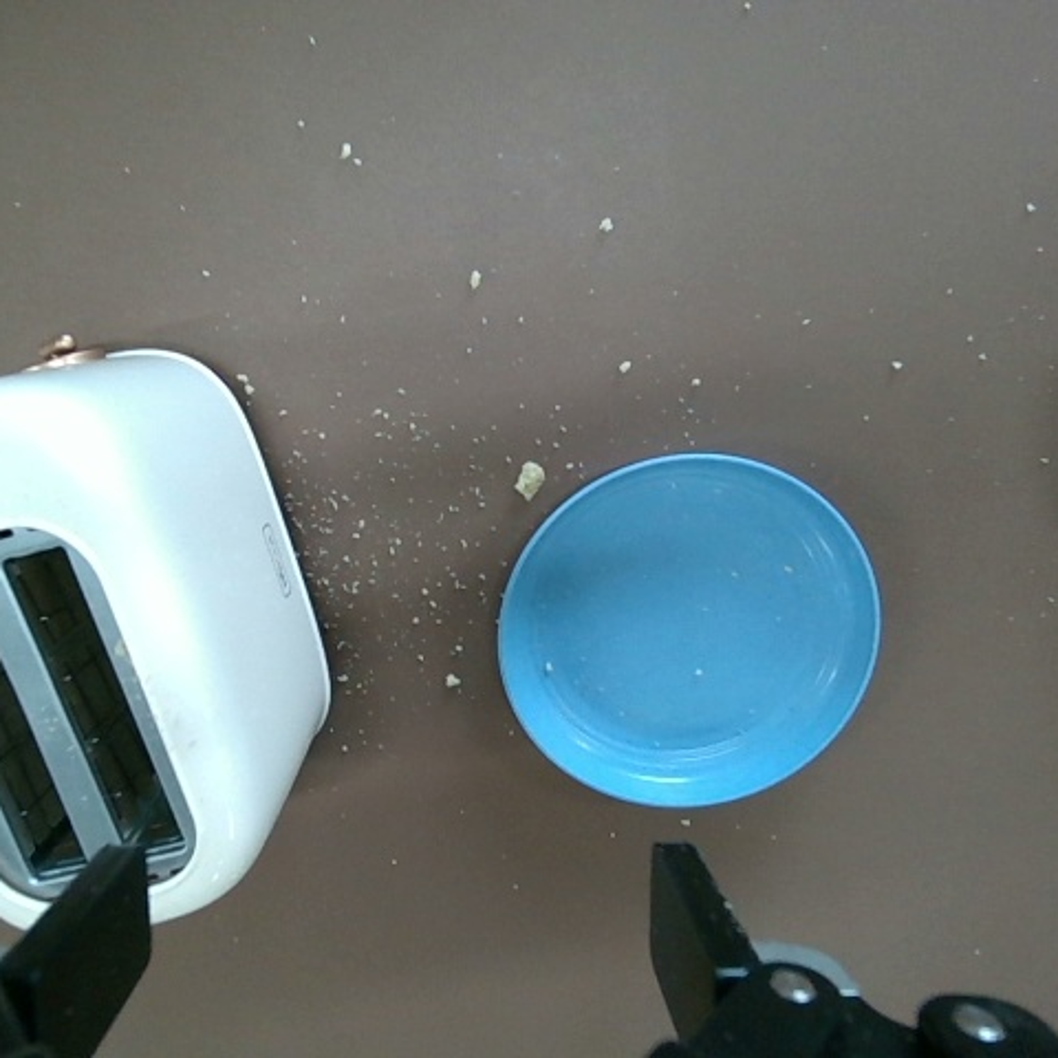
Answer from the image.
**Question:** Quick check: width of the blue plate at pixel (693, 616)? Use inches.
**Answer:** 7.7 inches

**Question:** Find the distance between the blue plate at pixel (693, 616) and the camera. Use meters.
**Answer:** 0.460 meters

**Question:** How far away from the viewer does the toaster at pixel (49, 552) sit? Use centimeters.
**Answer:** 31.3 centimeters

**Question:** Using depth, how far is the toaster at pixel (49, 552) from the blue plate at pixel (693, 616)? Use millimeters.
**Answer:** 316 millimeters

